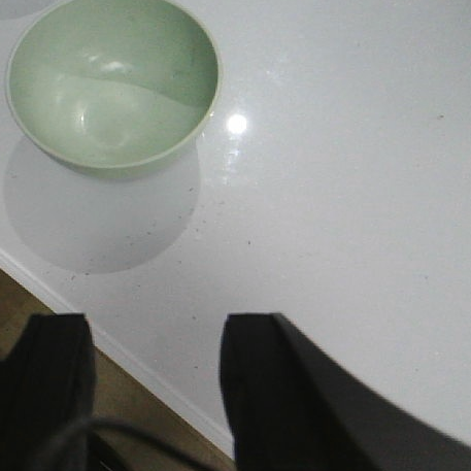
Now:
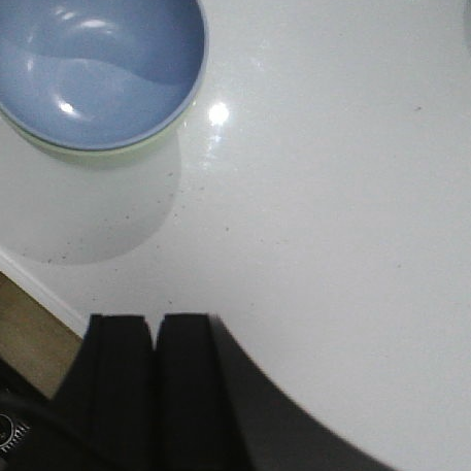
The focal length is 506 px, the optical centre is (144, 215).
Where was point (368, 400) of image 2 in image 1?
hidden
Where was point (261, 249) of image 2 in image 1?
[284, 263]
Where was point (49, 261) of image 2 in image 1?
[73, 278]
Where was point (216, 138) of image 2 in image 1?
[236, 152]
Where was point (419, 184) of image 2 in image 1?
[444, 194]
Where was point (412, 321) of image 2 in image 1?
[441, 333]
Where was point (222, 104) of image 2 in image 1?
[240, 118]
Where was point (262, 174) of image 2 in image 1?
[282, 187]
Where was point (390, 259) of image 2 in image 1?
[416, 270]
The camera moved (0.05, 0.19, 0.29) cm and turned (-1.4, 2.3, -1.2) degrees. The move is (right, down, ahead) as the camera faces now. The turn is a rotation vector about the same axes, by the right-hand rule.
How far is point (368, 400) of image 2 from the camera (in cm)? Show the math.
In image 1: hidden, so can't triangulate
Depth: about 29.8 cm
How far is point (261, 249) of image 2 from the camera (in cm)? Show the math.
In image 1: (284, 263)
Lens distortion: small
Without the rotation = (284, 263) rotated by (1.4, -2.3, 1.2) degrees = (261, 253)
Parallax in y = 253 - 249 = 4 px, too small to triangulate
Depth: about 33.0 cm
